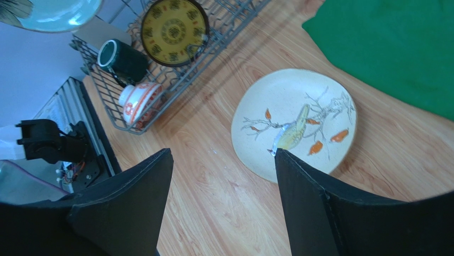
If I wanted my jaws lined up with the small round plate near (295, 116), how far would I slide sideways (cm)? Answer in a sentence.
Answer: Measured sideways from the fingers, the position of the small round plate near (295, 116) is 12.2 cm to the right.
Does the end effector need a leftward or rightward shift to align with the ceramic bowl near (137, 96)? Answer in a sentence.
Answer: To bring the tool in line with the ceramic bowl near (137, 96), nudge it left.
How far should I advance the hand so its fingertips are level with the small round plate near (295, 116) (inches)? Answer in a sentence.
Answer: The gripper's remaining advance to be level with the small round plate near (295, 116) is 7.1 in.
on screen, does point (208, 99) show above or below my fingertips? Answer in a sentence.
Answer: In the photo, point (208, 99) is above the fingertips.
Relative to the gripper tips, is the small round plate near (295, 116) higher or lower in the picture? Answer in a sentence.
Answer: In the picture, the small round plate near (295, 116) appears higher than the gripper tips.
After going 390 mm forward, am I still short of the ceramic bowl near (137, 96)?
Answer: no
